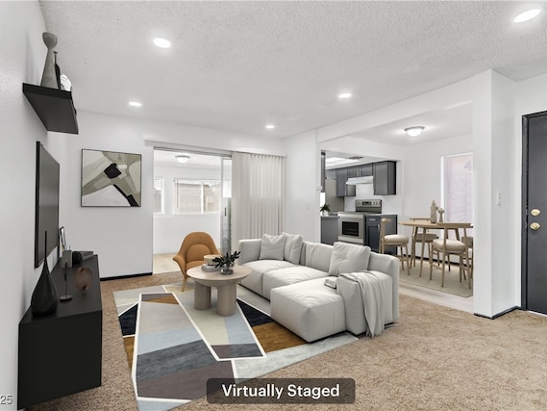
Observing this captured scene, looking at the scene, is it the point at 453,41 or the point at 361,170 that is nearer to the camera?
the point at 453,41

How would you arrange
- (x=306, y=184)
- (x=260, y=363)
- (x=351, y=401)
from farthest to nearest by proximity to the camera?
(x=306, y=184) > (x=260, y=363) > (x=351, y=401)

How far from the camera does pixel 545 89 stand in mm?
3312

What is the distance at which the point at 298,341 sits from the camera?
258 centimetres

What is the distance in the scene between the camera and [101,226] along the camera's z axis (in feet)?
14.9

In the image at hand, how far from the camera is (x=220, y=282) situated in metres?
3.06

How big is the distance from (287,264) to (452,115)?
10.8ft

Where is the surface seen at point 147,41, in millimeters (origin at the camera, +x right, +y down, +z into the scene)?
(-1119, -1450, 2566)

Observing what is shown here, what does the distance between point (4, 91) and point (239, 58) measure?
6.76 ft

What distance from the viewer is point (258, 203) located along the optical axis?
19.9 feet

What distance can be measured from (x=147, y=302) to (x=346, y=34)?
356cm

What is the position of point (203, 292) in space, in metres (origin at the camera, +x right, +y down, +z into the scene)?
(-0.80, 0.99, 3.32)

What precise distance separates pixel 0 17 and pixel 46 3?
3.68 ft

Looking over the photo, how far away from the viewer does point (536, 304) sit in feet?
11.1

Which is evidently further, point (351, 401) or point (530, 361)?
point (530, 361)

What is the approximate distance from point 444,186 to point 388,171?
1.20 meters

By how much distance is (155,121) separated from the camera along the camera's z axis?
4.98m

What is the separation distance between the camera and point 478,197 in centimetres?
330

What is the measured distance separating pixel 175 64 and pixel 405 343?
3441mm

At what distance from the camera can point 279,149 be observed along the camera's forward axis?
6389 mm

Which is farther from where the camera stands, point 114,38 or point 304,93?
point 304,93

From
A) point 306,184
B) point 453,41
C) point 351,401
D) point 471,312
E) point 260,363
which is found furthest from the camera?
point 306,184

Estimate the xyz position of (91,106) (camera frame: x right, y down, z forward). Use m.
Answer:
(-2.66, -1.45, 4.21)
